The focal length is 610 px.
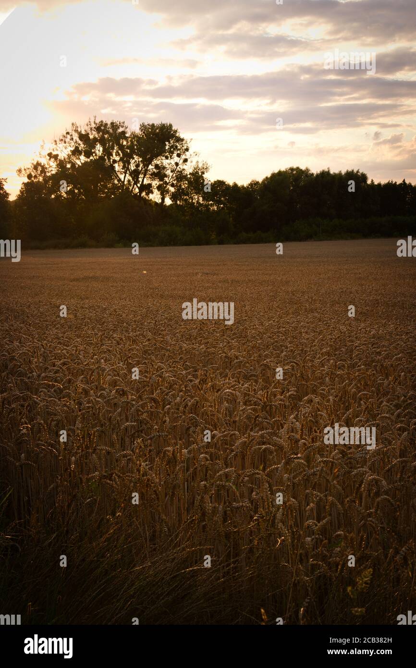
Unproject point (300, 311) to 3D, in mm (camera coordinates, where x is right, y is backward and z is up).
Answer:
(2371, -15570, 582)

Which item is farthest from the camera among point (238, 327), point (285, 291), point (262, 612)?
point (285, 291)

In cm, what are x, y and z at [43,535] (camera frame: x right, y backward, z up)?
(-107, -396, -131)

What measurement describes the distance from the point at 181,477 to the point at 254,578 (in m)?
0.95

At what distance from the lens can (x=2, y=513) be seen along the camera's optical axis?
435 cm

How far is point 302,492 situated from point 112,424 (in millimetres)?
1853

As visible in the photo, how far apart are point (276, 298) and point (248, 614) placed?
15.9 metres

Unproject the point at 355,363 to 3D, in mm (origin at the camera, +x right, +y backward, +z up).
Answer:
(2061, -8516, -406)

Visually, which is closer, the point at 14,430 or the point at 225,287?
the point at 14,430

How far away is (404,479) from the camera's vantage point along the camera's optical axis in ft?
13.9

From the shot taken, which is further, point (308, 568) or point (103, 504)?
point (103, 504)

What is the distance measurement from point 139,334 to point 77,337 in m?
1.13

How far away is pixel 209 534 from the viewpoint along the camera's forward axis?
12.9 ft

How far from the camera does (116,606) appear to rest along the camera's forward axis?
3.26 metres

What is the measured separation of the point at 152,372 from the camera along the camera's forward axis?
293 inches

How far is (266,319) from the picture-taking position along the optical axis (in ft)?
44.2

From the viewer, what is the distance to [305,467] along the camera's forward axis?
411 cm

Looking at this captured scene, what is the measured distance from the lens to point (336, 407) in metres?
6.22

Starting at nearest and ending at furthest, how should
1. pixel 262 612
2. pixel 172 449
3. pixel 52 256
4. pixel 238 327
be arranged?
pixel 262 612, pixel 172 449, pixel 238 327, pixel 52 256

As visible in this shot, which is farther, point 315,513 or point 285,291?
point 285,291

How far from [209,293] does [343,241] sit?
5603 centimetres

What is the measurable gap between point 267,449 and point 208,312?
10.8m

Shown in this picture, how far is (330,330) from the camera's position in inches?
446
